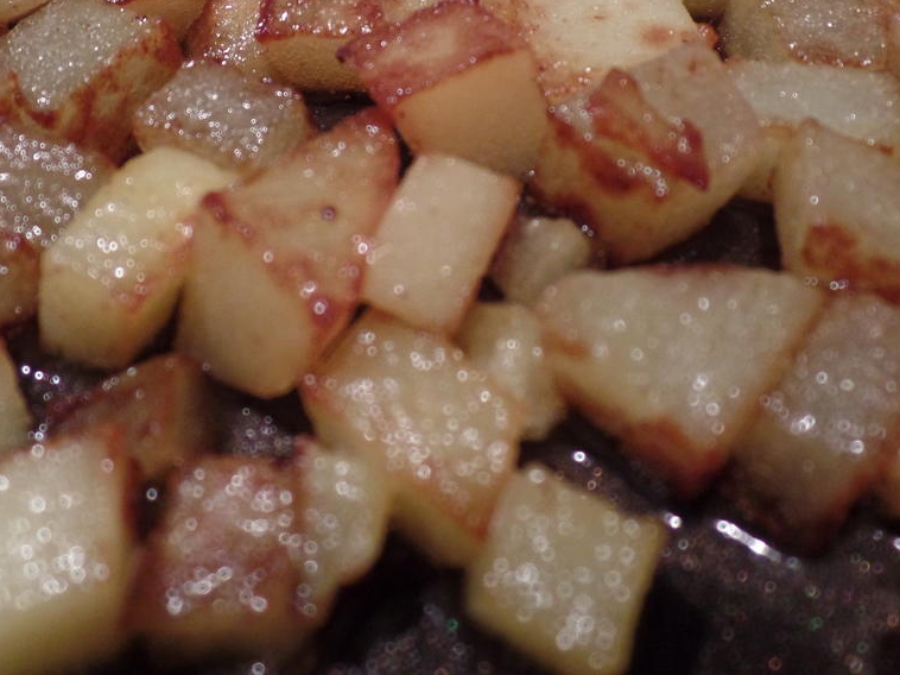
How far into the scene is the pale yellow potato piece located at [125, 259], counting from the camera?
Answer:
Around 13.0 cm
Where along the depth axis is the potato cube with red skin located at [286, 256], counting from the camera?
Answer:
Around 12.6 cm
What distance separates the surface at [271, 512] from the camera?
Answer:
Around 12.1 cm
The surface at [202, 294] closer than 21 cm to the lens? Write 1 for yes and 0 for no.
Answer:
1
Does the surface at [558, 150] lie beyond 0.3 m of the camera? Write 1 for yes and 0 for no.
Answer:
0
